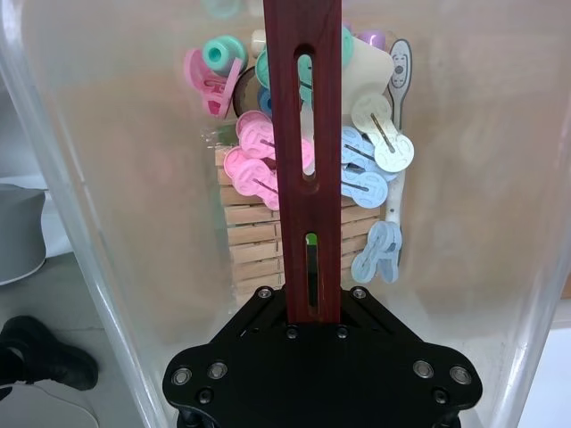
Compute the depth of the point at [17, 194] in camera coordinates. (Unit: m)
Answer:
~0.361 metres
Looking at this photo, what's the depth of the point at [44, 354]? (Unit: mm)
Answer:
~997 millimetres
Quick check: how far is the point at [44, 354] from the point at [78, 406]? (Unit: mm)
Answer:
~226 millimetres
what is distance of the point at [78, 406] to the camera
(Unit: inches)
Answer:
~43.0 inches
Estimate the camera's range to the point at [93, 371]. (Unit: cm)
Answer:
~105.8 centimetres
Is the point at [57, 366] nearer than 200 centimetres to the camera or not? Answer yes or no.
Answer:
yes
